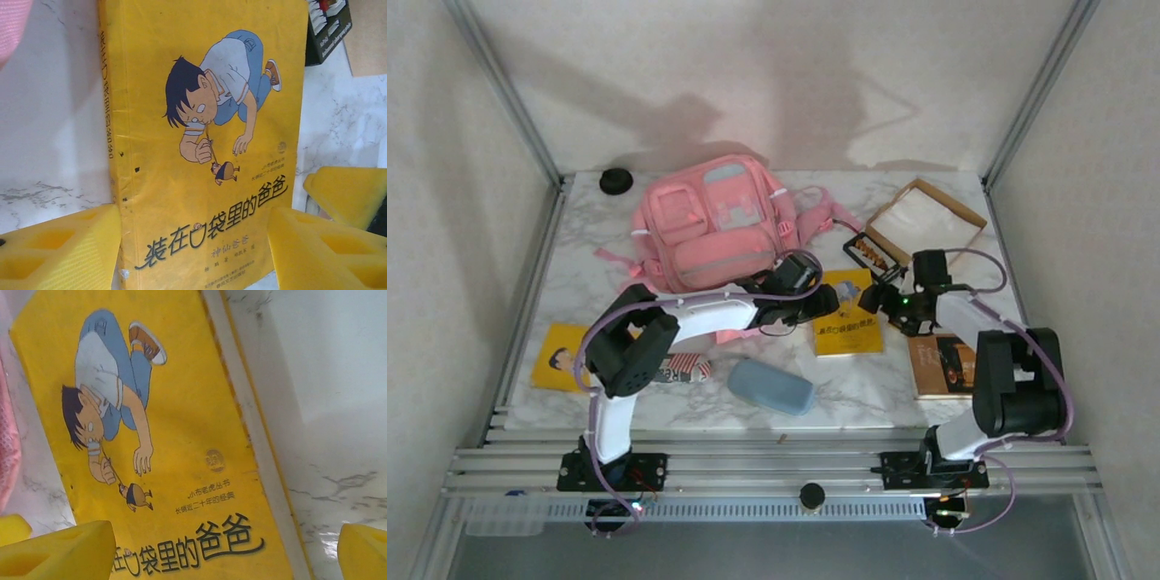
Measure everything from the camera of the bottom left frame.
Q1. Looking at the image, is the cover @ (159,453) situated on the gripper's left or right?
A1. left

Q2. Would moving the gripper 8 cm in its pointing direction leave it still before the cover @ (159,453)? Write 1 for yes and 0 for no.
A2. 0

